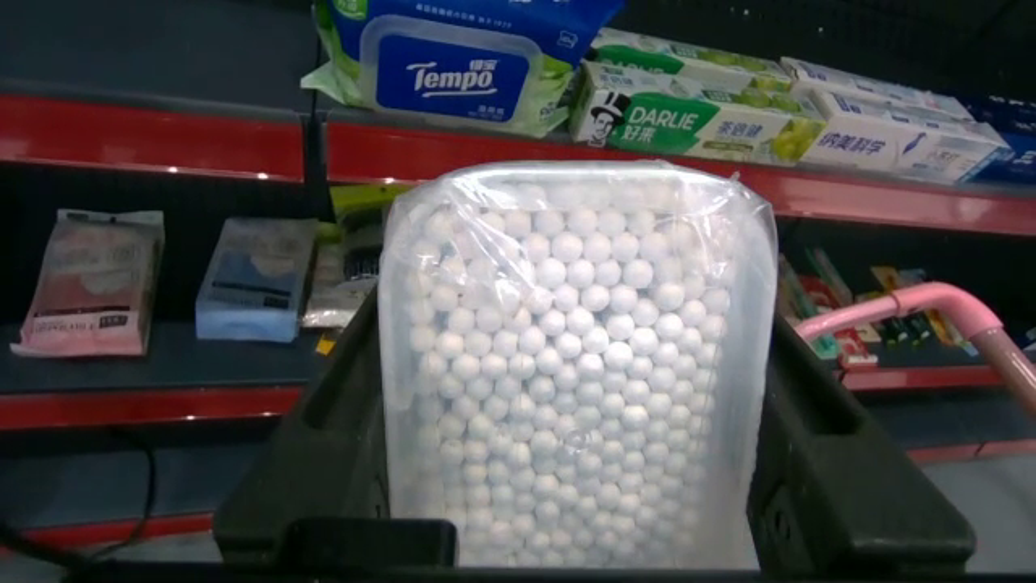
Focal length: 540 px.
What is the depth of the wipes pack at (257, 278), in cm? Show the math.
Actual size ~ 11.9 cm
Opposite edges: (209, 270), (302, 287)
Size in pixels = sqrt((302 - 209)**2 + (287 - 270)**2) = 95 px
Distance = focal length * actual size / size in pixels = 540 * 11.9 / 95 = 67.6 cm
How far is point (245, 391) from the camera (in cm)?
68.4
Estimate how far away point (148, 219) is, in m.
0.756
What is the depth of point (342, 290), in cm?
73.5
